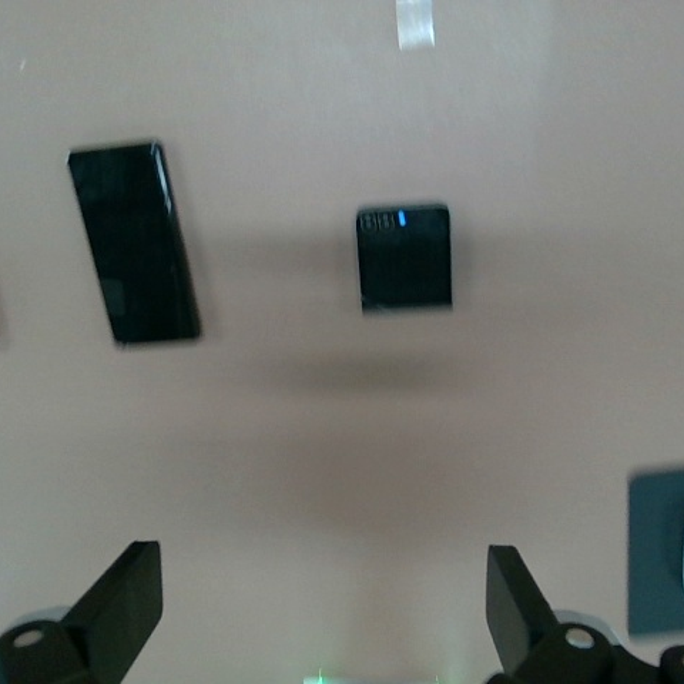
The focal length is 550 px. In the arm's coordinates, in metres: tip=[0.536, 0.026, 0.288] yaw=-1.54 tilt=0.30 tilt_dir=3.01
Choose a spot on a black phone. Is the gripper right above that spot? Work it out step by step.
Black phone: at (123, 188)
Where the gripper would land: (364, 286)
Gap right in the image ≈ -0.181 m
Gap up in the image ≈ 0.079 m
Image right, in the arm's axes = (cos(yaw), sin(yaw)) = (cos(-1.54), sin(-1.54)) = (0.031, -1.000)
Image up, in the arm's axes = (-sin(yaw), cos(yaw)) = (1.000, 0.031)
Move = gap right × image right + gap up × image up = -0.181 × (0.031, -1.000) + 0.079 × (1.000, 0.031) = (0.073, 0.183) m
Goal = tip + move = (0.536, 0.026) + (0.073, 0.183) = (0.609, 0.209) m
Distance to move = √(0.073² + 0.183²) = 0.197 m
Lined up (within 0.02 m)? 0.197 ≥ 0.02, so no
